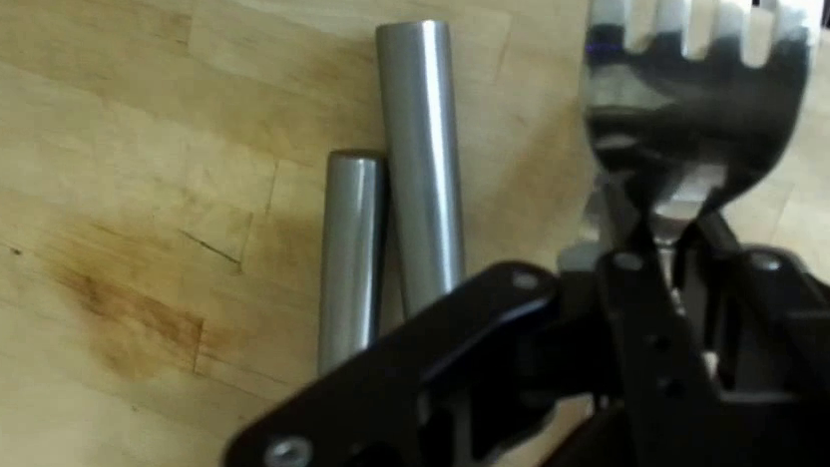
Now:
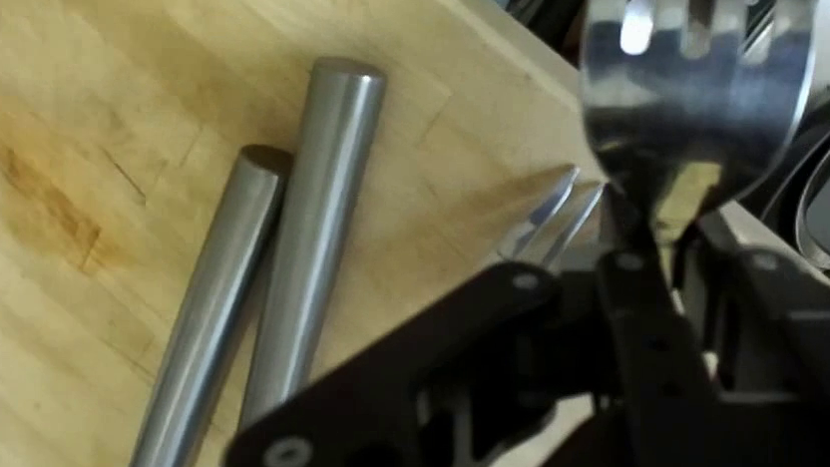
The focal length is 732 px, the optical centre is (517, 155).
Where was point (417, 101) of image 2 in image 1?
[481, 39]
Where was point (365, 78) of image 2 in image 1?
[429, 23]
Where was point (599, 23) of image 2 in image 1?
moved
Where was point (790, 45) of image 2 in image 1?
moved
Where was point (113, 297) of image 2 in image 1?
[235, 387]
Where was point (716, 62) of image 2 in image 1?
moved
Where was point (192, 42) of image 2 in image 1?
[242, 81]
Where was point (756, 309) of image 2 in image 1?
on the gripper
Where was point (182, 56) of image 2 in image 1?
[237, 100]
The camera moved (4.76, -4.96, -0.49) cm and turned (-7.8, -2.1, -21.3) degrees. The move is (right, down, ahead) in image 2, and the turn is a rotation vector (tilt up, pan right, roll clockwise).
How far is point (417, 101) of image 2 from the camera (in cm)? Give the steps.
In image 1: (481, 39)
Lens distortion: small
Without the rotation = (481, 39) rotated by (7.8, 2.1, 21.3) degrees = (571, -64)
Shift in y = -64 - 101 = -165 px
Pixels from centre = -64 - 155 = -219 px
Depth = (focal length * move down - pixels from centre * move ahead) / shift = (732 * (-4.96) - (-219) * (-0.49)) / (-165) = (-3630.72 - 107.31) / (-165) = -3738.03 / (-165) = 22.7 cm
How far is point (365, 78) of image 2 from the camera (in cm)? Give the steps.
In image 1: (429, 23)
Lens distortion: small
Without the rotation = (429, 23) rotated by (7.8, 2.1, 21.3) degrees = (527, -100)
Shift in y = -100 - 78 = -178 px
Pixels from centre = -100 - 155 = -255 px
Depth = (focal length * move down - pixels from centre * move ahead) / shift = (732 * (-4.96) - (-255) * (-0.49)) / (-178) = (-3630.72 - 124.95) / (-178) = -3755.67 / (-178) = 21.1 cm
